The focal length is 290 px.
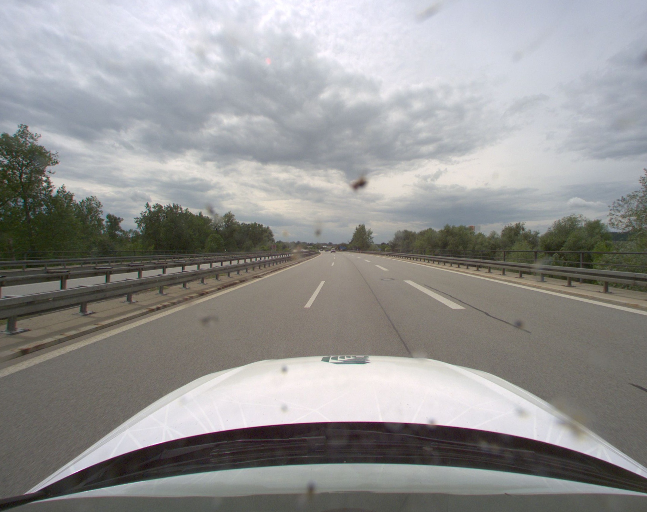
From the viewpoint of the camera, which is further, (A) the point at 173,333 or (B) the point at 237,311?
(B) the point at 237,311

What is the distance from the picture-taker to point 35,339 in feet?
17.2

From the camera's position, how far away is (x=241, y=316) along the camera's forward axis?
6.89 metres

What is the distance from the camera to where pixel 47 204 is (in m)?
45.5

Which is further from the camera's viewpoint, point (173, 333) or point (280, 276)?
point (280, 276)

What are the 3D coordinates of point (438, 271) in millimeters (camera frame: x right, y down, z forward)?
(6789, 882, 16633)

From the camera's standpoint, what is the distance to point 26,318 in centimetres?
609

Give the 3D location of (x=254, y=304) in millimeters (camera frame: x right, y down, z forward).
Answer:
(-1891, 1340, 8304)

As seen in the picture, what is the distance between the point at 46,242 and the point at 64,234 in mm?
2883

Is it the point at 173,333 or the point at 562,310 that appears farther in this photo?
the point at 562,310

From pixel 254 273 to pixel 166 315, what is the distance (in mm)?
10154

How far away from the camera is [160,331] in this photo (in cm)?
591

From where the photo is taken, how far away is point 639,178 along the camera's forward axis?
891cm

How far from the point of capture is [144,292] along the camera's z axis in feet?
31.1

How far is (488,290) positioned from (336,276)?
7827 millimetres

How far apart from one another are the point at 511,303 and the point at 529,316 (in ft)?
4.52

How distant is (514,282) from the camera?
35.6ft

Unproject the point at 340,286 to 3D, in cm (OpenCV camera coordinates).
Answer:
(73, 119, 1167)

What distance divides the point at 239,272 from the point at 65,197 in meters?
45.5

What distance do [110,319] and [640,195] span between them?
1569 centimetres

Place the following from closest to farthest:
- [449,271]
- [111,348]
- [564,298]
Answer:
[111,348], [564,298], [449,271]

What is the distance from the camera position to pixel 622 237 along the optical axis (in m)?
10.2

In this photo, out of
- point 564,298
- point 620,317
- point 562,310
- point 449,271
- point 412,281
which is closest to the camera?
point 620,317
